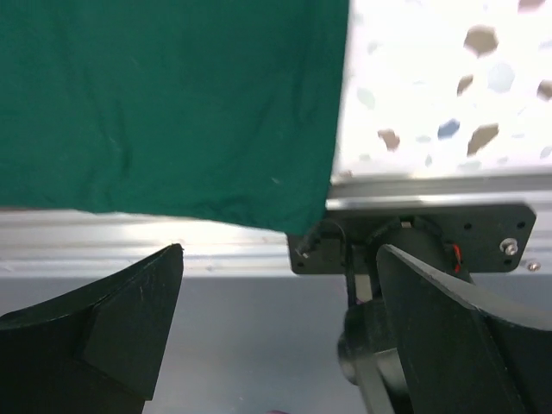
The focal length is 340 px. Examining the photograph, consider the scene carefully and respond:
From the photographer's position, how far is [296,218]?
290mm

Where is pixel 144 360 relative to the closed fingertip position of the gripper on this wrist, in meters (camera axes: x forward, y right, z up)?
(-0.041, -0.043, -0.030)

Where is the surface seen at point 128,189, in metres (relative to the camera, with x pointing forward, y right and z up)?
(0.294, -0.135, 0.020)

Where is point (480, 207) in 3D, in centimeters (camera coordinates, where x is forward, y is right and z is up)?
(26.8, 15.8, 0.4)

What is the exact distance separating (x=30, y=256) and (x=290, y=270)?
0.286 meters

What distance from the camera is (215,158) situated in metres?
0.269

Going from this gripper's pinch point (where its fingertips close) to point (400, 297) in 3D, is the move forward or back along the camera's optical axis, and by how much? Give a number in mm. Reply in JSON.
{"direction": "back", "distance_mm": 27}

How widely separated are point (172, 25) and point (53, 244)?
266mm

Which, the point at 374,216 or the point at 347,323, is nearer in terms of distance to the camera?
the point at 347,323

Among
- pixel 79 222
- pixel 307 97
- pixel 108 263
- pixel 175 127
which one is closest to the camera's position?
pixel 307 97

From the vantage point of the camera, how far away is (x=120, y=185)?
29.3cm

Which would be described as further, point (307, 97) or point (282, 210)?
point (282, 210)

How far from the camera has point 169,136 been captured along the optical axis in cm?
26.2

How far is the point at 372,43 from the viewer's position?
21.1cm

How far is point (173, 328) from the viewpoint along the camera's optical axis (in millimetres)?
413

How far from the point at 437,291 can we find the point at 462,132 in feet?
0.603

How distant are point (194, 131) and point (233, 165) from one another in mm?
39

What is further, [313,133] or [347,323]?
[313,133]

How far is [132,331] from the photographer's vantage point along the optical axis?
100mm

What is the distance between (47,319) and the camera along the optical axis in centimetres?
6.9

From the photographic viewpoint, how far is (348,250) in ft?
0.986

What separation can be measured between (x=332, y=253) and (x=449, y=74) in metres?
0.166

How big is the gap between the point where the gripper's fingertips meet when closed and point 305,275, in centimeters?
18.4

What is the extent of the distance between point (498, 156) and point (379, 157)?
0.084m

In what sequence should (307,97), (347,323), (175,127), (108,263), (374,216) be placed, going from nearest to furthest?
1. (347,323)
2. (307,97)
3. (175,127)
4. (374,216)
5. (108,263)

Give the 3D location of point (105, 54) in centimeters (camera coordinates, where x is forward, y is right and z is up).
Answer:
(23.1, -12.2, 10.9)

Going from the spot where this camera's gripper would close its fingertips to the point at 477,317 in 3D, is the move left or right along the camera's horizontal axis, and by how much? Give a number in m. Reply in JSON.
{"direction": "right", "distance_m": 0.045}
